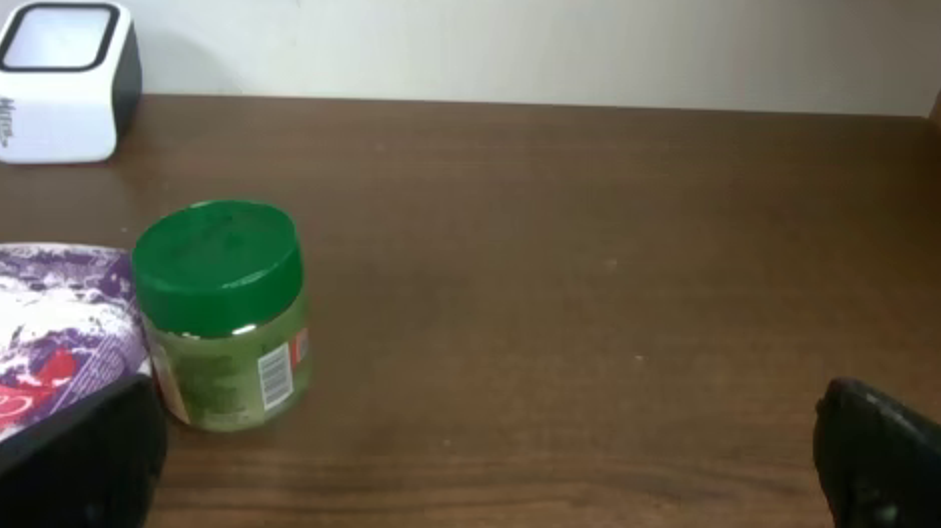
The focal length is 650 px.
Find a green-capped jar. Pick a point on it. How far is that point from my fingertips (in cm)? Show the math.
Where the fingertips would meet: pixel (481, 411), depth ≈ 9.5 cm
Green-capped jar: pixel (219, 253), depth ≈ 26.6 cm
Ahead = object depth - fingertip depth = 26.6 - 9.5 = 17.1 cm
Right of the fingertips ≈ -10.8 cm
Down from the fingertips ≈ -0.2 cm
Total distance = √(ahead² + right² + down²) = √(17.1² + (-10.8)² + (-0.2)²) = 20.2 cm
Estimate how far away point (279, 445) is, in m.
0.283
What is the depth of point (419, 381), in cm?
32.1
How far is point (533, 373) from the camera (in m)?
0.332
